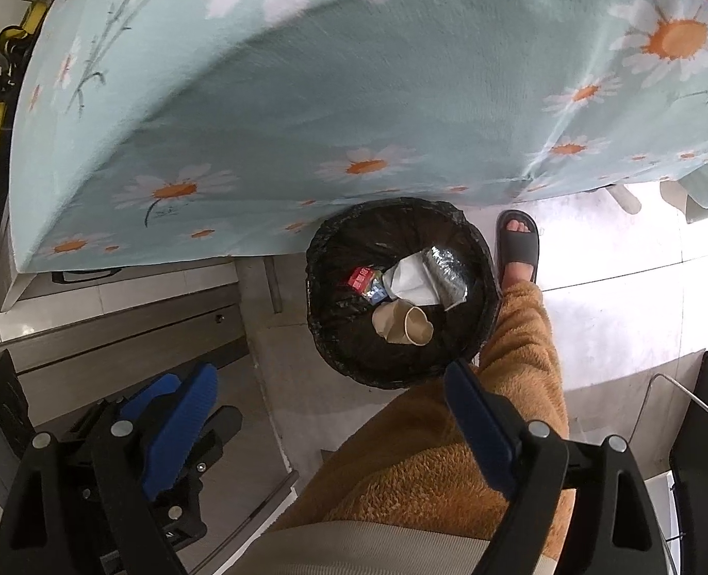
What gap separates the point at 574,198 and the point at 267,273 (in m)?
1.004

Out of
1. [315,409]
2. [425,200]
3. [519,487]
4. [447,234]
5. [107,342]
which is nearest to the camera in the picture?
[519,487]

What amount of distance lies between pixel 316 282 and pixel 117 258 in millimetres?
257

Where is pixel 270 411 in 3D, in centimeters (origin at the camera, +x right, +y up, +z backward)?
(-32.9, -50.6, -118.5)

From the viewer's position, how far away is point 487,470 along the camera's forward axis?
7.4cm

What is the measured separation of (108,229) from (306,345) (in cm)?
95.0

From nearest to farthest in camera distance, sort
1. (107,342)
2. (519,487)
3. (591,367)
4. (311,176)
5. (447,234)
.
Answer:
(519,487) < (311,176) < (447,234) < (107,342) < (591,367)

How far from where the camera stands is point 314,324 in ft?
1.391

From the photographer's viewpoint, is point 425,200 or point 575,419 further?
point 575,419

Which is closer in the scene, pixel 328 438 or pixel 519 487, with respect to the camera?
pixel 519 487

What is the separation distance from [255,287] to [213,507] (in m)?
0.821

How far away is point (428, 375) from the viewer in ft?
1.297

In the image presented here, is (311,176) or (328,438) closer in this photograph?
(311,176)

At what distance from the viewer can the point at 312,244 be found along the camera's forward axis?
0.398 m

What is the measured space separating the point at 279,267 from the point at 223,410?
924 mm

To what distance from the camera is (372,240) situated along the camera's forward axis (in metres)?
0.444

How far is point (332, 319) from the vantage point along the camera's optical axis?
44.8 centimetres

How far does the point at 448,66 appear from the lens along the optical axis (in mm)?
65

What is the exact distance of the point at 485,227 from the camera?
30.89 inches

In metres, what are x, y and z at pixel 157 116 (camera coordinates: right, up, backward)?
(-0.048, 0.043, -0.059)

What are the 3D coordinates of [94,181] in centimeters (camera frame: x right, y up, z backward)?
(-9.0, 3.7, -7.8)

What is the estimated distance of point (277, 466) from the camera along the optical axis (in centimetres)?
116.7

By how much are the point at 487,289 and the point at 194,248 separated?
0.329 metres
